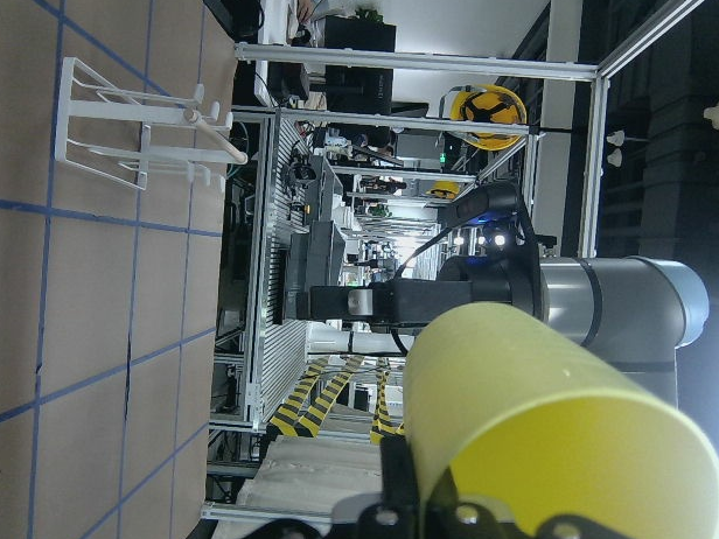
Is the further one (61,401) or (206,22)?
(206,22)

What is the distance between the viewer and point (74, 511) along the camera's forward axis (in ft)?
2.572

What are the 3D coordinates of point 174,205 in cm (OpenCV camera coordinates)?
(-36.3, -12.5, 106.9)

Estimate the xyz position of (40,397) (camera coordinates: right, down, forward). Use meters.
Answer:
(-0.401, 0.161, 0.685)

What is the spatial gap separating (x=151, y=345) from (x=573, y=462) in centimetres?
94.6

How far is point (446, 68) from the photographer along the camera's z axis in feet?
4.396

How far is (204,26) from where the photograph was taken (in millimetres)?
1151

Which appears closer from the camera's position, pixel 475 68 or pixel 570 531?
pixel 570 531

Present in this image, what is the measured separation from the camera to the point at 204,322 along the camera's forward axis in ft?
4.277

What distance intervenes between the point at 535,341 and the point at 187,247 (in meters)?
1.081

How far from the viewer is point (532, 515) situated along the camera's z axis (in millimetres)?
192

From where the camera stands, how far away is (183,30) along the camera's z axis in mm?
1042

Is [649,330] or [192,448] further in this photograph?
[192,448]

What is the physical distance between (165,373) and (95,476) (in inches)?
10.83

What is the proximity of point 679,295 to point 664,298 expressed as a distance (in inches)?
0.49

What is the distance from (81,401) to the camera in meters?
0.782

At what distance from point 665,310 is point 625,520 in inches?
13.14

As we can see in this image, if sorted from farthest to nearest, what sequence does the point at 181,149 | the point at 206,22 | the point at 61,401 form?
the point at 206,22 → the point at 181,149 → the point at 61,401

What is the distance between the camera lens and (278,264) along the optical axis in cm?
215.0

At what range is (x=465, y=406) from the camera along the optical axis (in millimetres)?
130

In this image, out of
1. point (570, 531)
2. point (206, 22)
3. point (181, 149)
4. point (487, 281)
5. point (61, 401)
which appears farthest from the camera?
point (206, 22)

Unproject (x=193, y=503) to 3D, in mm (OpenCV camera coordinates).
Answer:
(-406, 571, 1321)

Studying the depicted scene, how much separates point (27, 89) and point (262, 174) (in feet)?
4.469
